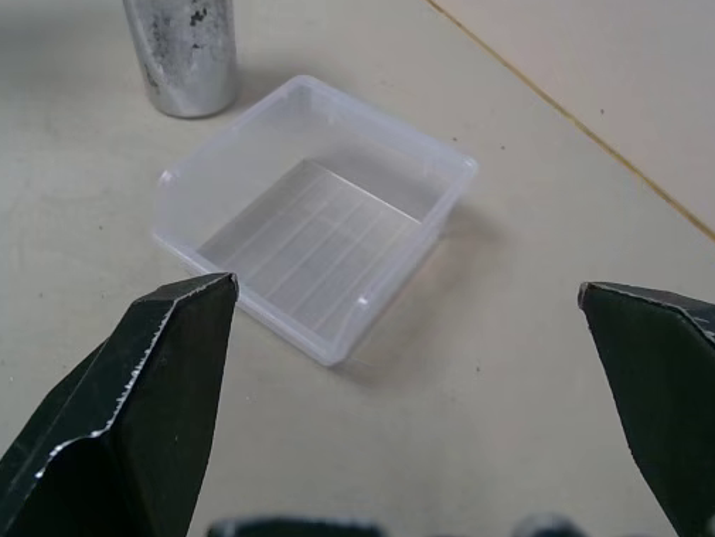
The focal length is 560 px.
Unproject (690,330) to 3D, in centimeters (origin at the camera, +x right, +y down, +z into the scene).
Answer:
(4.3, 0.8, 7.2)

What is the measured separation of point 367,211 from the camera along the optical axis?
11.12 inches

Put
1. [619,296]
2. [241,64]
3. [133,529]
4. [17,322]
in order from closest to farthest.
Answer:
[133,529] → [619,296] → [17,322] → [241,64]

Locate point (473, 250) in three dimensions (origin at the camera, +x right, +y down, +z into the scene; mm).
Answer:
(56, -9, 269)

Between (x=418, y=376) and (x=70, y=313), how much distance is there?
0.148 m

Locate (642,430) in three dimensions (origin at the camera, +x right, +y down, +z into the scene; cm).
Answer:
(4.3, 2.4, 8.4)

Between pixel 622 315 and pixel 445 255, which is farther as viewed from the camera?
pixel 445 255

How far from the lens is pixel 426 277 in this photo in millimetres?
258

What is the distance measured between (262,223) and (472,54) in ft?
0.652

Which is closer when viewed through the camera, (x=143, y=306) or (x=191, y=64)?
(x=143, y=306)

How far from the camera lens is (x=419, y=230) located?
0.843ft

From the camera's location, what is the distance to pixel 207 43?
0.275 meters

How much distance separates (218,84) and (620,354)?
0.867ft

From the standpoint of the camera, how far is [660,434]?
0.261 feet

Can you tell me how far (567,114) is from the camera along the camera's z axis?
0.334 m

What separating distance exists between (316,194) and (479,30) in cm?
19.4

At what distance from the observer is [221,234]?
10.45 inches

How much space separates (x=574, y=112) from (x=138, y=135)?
25.7 cm

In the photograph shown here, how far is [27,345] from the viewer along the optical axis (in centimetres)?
22.6

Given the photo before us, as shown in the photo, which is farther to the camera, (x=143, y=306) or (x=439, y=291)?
(x=439, y=291)

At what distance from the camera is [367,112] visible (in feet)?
0.920

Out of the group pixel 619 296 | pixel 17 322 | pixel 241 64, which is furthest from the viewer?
pixel 241 64

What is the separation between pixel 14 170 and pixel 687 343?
30.5 cm
